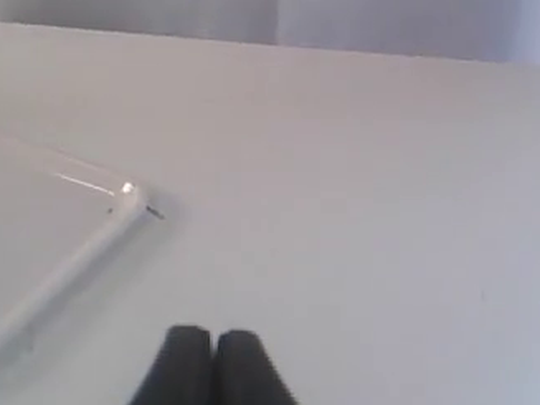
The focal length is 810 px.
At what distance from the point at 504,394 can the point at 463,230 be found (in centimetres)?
12.7

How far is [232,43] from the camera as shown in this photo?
717mm

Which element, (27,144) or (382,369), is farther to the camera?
(27,144)

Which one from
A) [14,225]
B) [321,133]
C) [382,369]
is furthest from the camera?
[321,133]

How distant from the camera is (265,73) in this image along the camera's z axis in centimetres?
66.9

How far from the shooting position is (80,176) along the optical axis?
52.8 cm

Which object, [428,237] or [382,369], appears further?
[428,237]

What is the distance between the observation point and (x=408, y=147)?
57.9 cm

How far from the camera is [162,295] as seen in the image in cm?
44.2

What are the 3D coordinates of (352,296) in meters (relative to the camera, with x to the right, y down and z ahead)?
(0.044, 0.051, 0.448)

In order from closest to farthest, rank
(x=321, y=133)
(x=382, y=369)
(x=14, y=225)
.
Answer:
1. (x=382, y=369)
2. (x=14, y=225)
3. (x=321, y=133)

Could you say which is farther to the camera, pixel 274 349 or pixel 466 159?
pixel 466 159

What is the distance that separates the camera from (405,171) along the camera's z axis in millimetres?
554

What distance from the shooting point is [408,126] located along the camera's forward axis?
605mm

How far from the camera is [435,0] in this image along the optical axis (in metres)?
0.74

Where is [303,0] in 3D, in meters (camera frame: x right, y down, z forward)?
(0.031, -0.187, 0.752)

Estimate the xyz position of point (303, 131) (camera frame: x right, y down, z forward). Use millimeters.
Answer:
(24, -52, 593)

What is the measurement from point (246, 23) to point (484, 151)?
0.949 feet

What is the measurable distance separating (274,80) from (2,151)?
8.92 inches

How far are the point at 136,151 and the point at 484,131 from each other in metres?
0.25

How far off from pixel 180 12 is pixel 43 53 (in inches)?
5.84

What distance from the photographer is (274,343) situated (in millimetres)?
416

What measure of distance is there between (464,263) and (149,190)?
198 mm
